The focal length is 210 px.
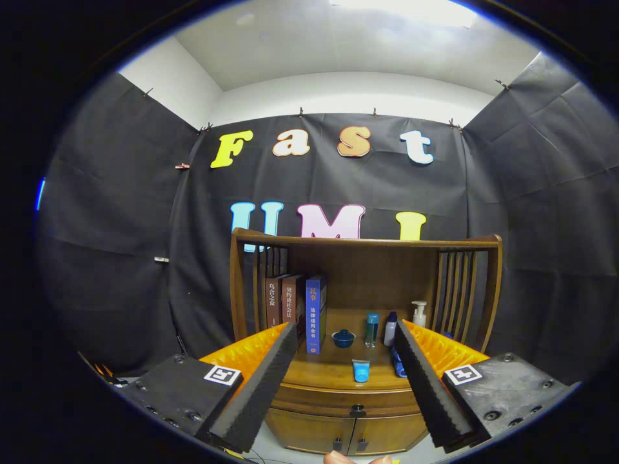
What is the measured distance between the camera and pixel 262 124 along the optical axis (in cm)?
137.2

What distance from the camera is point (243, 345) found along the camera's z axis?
0.104 metres

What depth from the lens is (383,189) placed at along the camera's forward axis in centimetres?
110.3

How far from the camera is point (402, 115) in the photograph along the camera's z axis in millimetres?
1286

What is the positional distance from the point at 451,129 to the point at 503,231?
3.407 ft

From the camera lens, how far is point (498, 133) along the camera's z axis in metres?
0.728

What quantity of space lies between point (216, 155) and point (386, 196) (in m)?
1.194

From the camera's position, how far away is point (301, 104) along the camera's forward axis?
143.6 centimetres

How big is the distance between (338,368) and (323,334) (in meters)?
0.166

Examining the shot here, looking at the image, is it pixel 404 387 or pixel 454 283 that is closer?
pixel 404 387

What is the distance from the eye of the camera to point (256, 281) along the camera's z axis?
19.66 inches

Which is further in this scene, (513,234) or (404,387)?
(513,234)

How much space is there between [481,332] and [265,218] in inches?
43.87

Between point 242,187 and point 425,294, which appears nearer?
point 425,294

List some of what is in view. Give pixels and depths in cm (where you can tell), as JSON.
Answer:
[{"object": "pump bottle", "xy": [420, 313], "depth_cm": 53.2}, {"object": "wooden cabinet", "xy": [354, 425]}, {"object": "drawer", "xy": [348, 401]}, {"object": "countertop", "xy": [329, 374], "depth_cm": 40.9}, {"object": "small dark lidded bowl", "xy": [343, 337], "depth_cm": 56.5}, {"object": "light blue cup", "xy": [360, 370], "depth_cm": 39.1}]

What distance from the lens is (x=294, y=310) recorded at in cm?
54.1

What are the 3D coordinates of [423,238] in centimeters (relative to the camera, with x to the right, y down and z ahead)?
(59.4, 3.3, 99.6)

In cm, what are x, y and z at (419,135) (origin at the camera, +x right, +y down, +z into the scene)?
(72.3, -78.8, 117.7)
